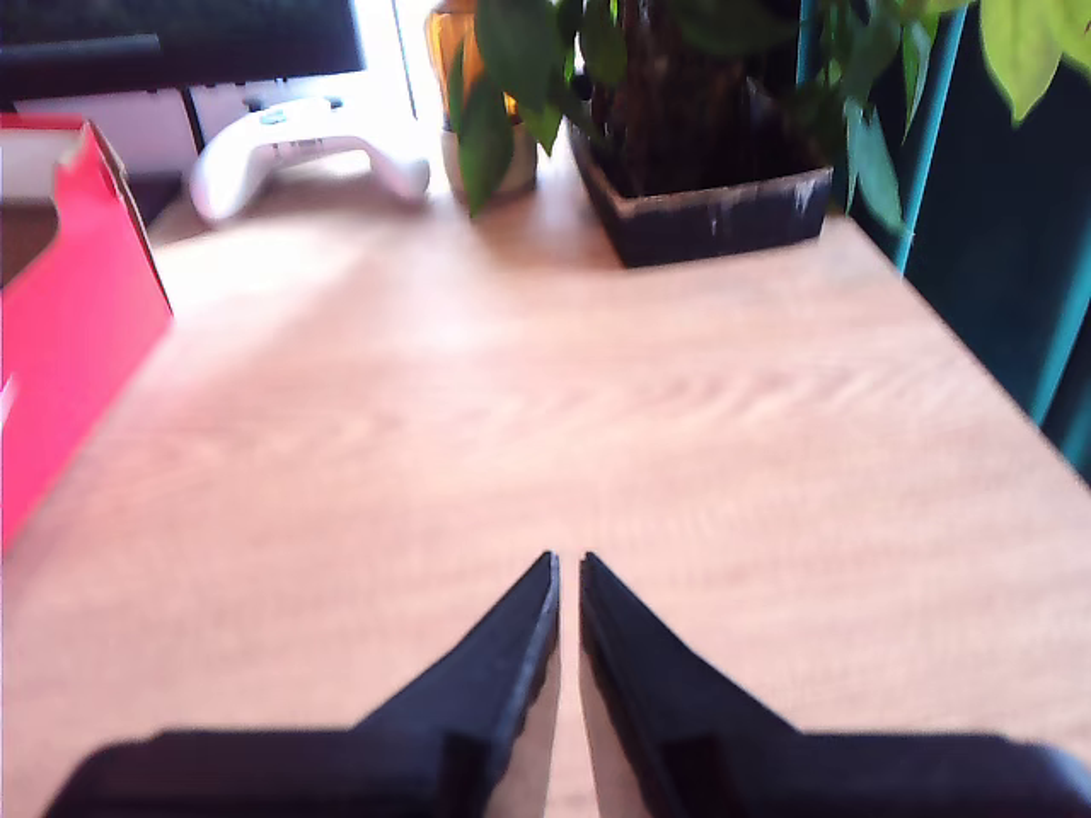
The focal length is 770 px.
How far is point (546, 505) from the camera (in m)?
0.31
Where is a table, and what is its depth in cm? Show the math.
Position in the image: (682, 428)
Opposite edges: (48, 502), (1054, 450)
Apparent size = √((1054 − 48)² + (502 − 450)²) = 1007 px
Physical size ≈ 41.2 cm
Distance = focal length × physical size ÷ apparent size = 770 × 41.2 ÷ 1007 = 31.5 cm
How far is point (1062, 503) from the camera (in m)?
0.29
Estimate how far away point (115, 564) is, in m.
0.30
